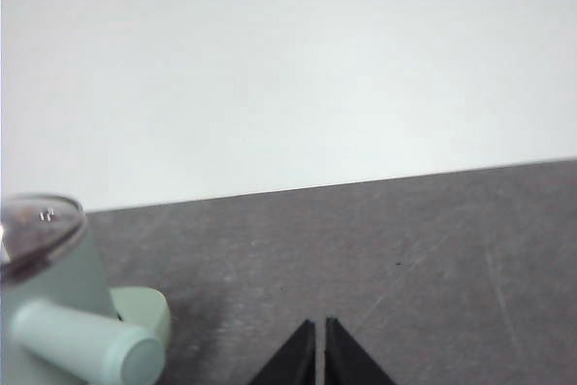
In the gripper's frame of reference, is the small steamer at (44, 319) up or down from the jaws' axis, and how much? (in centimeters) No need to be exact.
5 cm down

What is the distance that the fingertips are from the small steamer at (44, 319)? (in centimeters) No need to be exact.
Approx. 17 cm

